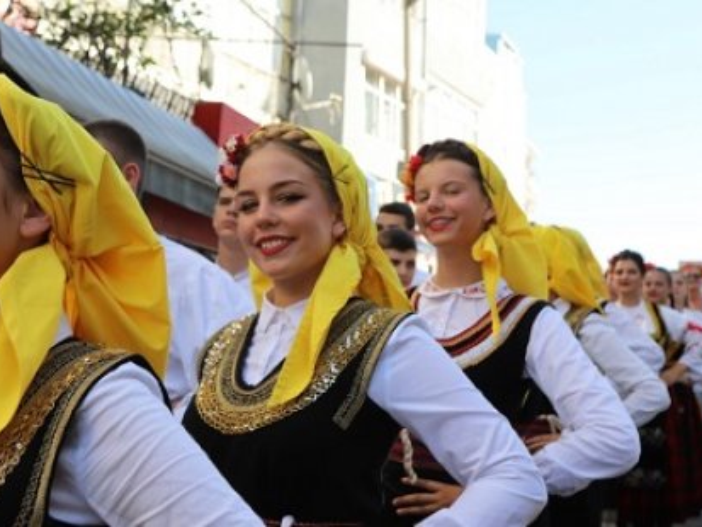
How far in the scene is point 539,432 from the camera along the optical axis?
409 centimetres

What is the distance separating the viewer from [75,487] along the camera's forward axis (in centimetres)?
181

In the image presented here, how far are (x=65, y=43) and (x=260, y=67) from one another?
25.5 ft

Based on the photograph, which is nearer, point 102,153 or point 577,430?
point 102,153

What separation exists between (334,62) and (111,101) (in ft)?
42.6

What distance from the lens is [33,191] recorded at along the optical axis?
193 centimetres

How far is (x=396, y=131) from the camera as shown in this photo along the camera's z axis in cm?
2576

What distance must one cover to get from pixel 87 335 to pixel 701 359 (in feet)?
24.3

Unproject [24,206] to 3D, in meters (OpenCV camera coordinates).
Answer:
(-0.53, -0.09, 1.96)

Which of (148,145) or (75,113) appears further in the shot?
(148,145)

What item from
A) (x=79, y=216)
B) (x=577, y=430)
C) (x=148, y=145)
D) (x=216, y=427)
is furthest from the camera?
(x=148, y=145)

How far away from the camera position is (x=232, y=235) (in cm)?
524

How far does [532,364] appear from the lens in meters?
3.87

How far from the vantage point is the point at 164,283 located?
2099mm

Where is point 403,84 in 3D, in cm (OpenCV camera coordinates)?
(111, -380, 2572)

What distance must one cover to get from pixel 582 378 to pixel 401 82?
22.4 meters

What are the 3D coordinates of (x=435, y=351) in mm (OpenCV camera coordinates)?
(200, 206, 2855)

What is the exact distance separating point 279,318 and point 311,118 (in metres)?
19.3

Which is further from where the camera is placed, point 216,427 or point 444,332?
point 444,332

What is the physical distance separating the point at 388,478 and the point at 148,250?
1.68 meters

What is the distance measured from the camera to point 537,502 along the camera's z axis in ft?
9.44

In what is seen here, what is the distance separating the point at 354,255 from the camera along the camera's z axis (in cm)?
311

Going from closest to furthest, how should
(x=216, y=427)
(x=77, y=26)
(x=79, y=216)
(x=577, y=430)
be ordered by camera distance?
1. (x=79, y=216)
2. (x=216, y=427)
3. (x=577, y=430)
4. (x=77, y=26)
